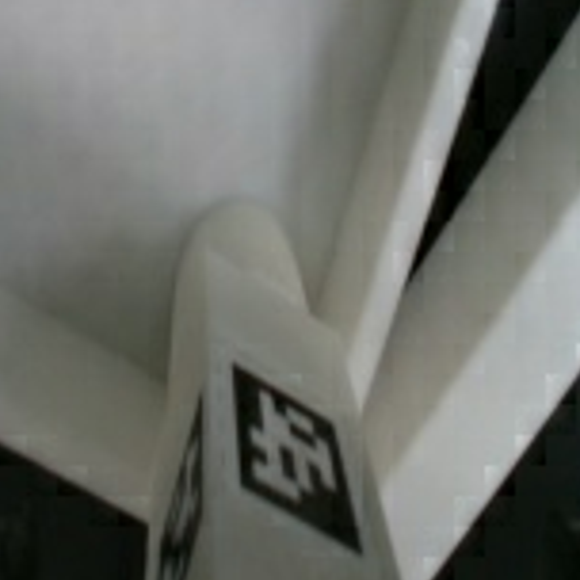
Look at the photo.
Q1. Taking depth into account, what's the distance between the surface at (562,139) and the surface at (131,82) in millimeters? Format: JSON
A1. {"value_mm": 99}

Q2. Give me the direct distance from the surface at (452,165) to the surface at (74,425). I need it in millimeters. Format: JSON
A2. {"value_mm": 99}

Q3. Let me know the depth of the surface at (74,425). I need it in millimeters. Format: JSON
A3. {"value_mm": 134}

